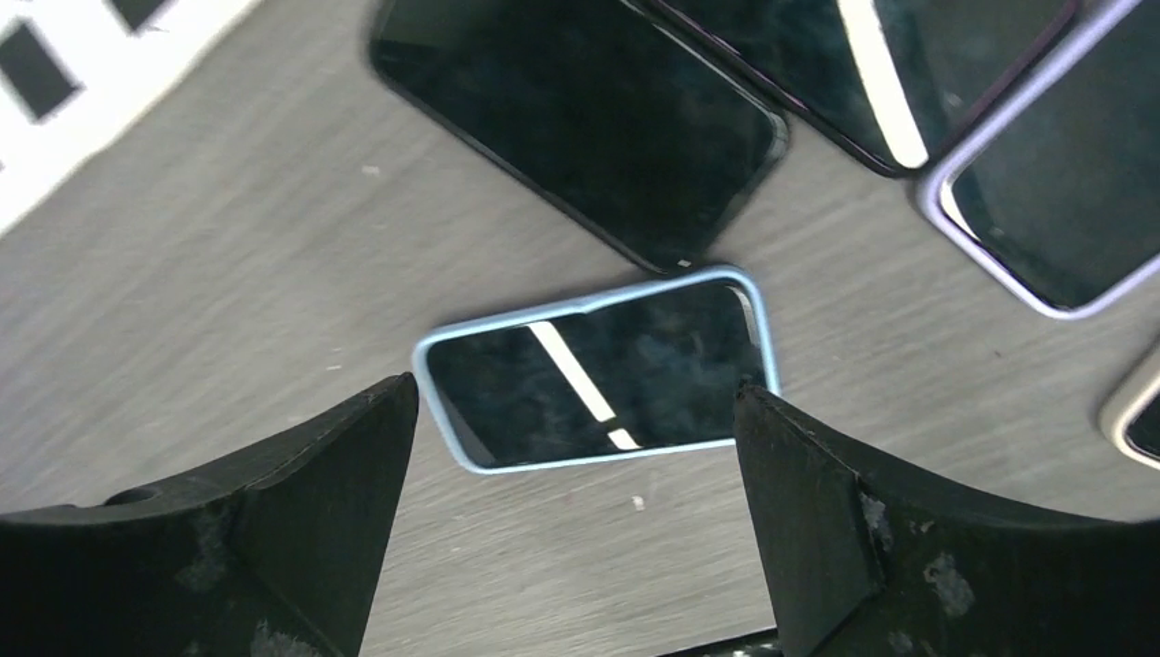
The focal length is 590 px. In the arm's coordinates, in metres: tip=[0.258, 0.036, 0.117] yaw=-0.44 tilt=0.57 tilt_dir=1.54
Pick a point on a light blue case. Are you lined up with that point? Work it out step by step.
Light blue case: at (718, 273)
Going straight down, the gripper lands at: (635, 290)
Offset right in the image ~ 0.032 m
Offset up in the image ~ 0.008 m
Image right, in the arm's axes = (cos(yaw), sin(yaw)) = (cos(-0.44), sin(-0.44)) = (0.905, -0.426)
Image up, in the arm's axes = (-sin(yaw), cos(yaw)) = (0.426, 0.905)
Move = offset right * image right + offset up * image up = 0.032 * (0.905, -0.426) + 0.008 * (0.426, 0.905) = (0.032, -0.006) m
New position = tip + move = (0.258, 0.036) + (0.032, -0.006) = (0.290, 0.030) m
Length of the move = sqrt(0.032**2 + (-0.006)**2) = 0.033 m
Lined up (within 0.02 m)? 0.033 >= 0.02, so no
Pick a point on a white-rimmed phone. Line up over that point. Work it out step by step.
White-rimmed phone: at (1129, 416)
Going straight down, the gripper lands at: (635, 290)
Offset right in the image ~ 0.187 m
Offset up in the image ~ -0.039 m
Image right, in the arm's axes = (cos(yaw), sin(yaw)) = (cos(-0.44), sin(-0.44)) = (0.905, -0.426)
Image up, in the arm's axes = (-sin(yaw), cos(yaw)) = (0.426, 0.905)
Move = offset right * image right + offset up * image up = 0.187 * (0.905, -0.426) + (-0.039) * (0.426, 0.905) = (0.153, -0.115) m
New position = tip + move = (0.258, 0.036) + (0.153, -0.115) = (0.411, -0.079) m
Length of the move = sqrt(0.153**2 + (-0.115)**2) = 0.191 m
Lined up already (within 0.02 m)? 0.191 >= 0.02, so no
